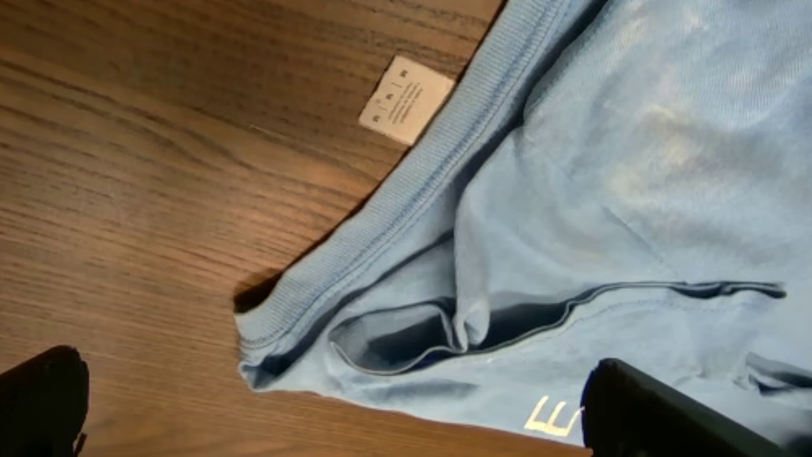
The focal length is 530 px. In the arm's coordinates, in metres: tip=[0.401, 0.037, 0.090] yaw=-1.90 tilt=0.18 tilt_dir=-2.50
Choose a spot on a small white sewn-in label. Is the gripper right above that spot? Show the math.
Small white sewn-in label: pixel (407, 99)
Spot straight below the gripper: (293, 138)
Offset right in the picture ~ 0.039 m
Offset up in the picture ~ 0.012 m
Picture right, in the arm's axes = (cos(yaw), sin(yaw)) = (cos(-1.90), sin(-1.90)) = (-0.323, -0.946)
Picture up, in the arm's axes = (-sin(yaw), cos(yaw)) = (0.946, -0.323)
Move = offset right * picture right + offset up * picture up = 0.039 * (-0.323, -0.946) + 0.012 * (0.946, -0.323) = (-0.001, -0.041) m
Goal = tip + move = (0.401, 0.037) + (-0.001, -0.041) = (0.400, -0.004) m
Length of the move = sqrt((-0.001)**2 + (-0.041)**2) = 0.041 m
Lined up (within 0.02 m)? 0.041 >= 0.02, so no
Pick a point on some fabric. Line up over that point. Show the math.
Fabric: pixel (608, 219)
Spot straight below the gripper: (293, 138)
Offset right in the picture ~ 0.119 m
Offset up in the picture ~ -0.036 m
Picture right, in the arm's axes = (cos(yaw), sin(yaw)) = (cos(-1.90), sin(-1.90)) = (-0.323, -0.946)
Picture up, in the arm's axes = (-sin(yaw), cos(yaw)) = (0.946, -0.323)
Move = offset right * picture right + offset up * picture up = 0.119 * (-0.323, -0.946) + (-0.036) * (0.946, -0.323) = (-0.072, -0.101) m
Goal = tip + move = (0.401, 0.037) + (-0.072, -0.101) = (0.329, -0.064) m
Length of the move = sqrt((-0.072)**2 + (-0.101)**2) = 0.124 m
Lined up before the move (within 0.02 m)? 0.124 >= 0.02, so no
